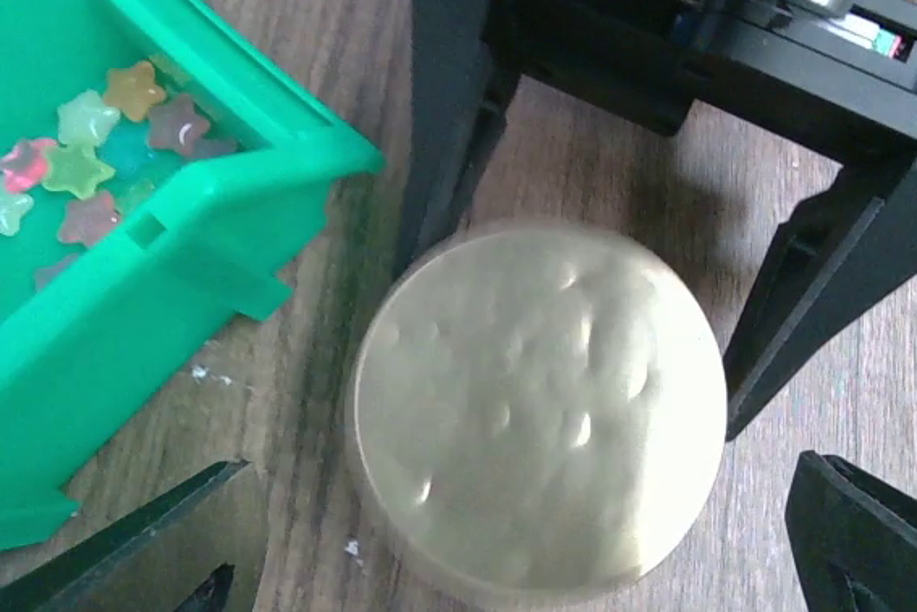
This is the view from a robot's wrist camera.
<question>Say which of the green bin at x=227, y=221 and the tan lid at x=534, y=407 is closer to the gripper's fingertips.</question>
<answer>tan lid</answer>
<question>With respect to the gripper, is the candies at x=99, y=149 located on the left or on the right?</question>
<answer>left</answer>
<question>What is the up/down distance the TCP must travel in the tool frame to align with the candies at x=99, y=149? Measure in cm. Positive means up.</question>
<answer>1.6</answer>
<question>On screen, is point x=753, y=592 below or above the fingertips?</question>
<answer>below</answer>
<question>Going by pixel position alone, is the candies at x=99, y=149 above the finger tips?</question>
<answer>yes</answer>
